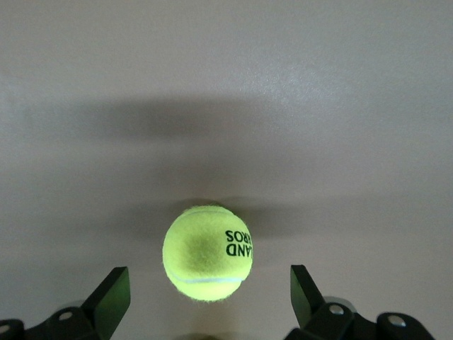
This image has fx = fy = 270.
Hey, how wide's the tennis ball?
Approximately 66 mm.
